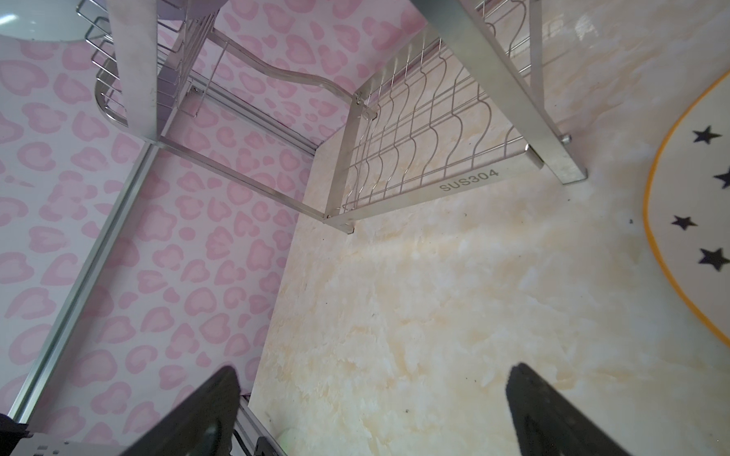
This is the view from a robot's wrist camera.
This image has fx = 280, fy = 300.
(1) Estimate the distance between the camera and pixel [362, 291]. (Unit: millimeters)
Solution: roughly 462 millimetres
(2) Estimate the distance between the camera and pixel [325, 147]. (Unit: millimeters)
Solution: roughly 843 millimetres
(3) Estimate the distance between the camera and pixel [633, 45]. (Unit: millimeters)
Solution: roughly 249 millimetres
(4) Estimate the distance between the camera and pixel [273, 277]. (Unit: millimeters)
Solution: roughly 851 millimetres
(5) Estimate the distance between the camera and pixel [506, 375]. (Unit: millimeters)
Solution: roughly 248 millimetres
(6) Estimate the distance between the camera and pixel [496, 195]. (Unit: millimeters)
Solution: roughly 316 millimetres
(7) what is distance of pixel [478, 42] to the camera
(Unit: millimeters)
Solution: roughly 159 millimetres
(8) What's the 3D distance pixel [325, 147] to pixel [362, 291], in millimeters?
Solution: roughly 516 millimetres
